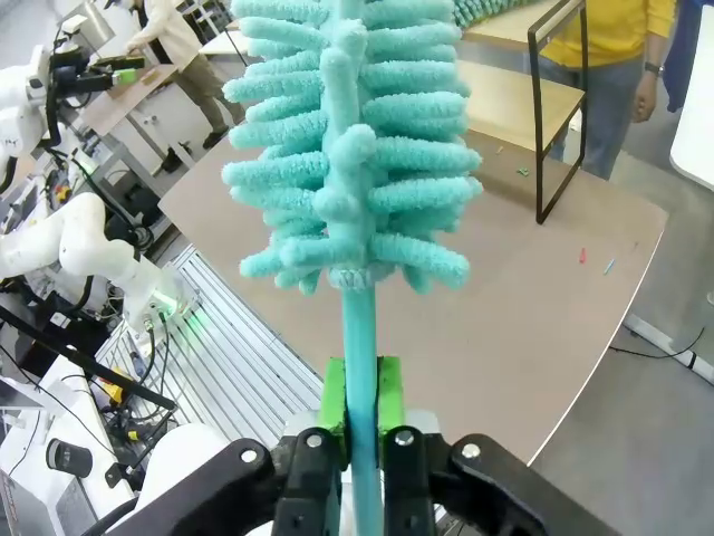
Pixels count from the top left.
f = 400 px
Operator: distance camera the surface at 655,274
Options: 28.9 centimetres | 274.3 centimetres | 129.6 centimetres | 61.2 centimetres
Robot: 129.6 centimetres
Operator: Guess how far the surface at 176,208 is from the lens.
Options: 109.0 centimetres | 74.4 centimetres | 50.8 centimetres
Robot: 109.0 centimetres
Operator: The surface at 596,474 to the surface at 176,208, how far?
Options: 159.0 centimetres | 72.7 centimetres
Robot: 159.0 centimetres
Operator: 40 centimetres: is the surface at 244,248 farther than that from the camera?
Options: No | Yes
Robot: Yes
Operator: Guess how far the surface at 305,249 is from the lens.
Options: 42.3 centimetres | 20.5 centimetres | 9.9 centimetres
Robot: 9.9 centimetres
Operator: i need the depth for the surface at 337,127
Options: 9.2 centimetres | 4.4 centimetres
Robot: 9.2 centimetres
